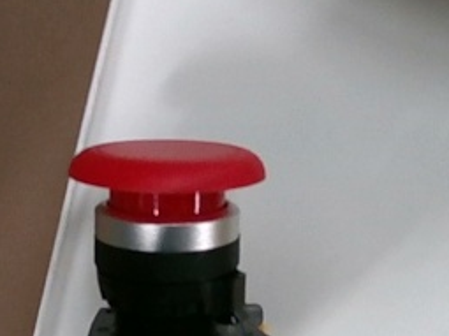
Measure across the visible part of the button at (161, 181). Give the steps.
True size ≈ 4.0 cm
Endpoints: (76, 181), (259, 181)
Apparent size = 259 − 76 = 183 px
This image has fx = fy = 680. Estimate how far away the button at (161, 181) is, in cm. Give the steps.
Distance from the camera = focal length × true size ÷ apparent size = 680 × 4.0 ÷ 183 = 14.9 cm
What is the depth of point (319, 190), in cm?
21.4
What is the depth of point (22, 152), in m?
0.329
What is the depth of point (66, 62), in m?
0.325
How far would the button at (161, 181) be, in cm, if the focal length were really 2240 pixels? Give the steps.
Distance from the camera = focal length × true size ÷ apparent size = 2240 × 4.0 ÷ 183 = 49.0 cm
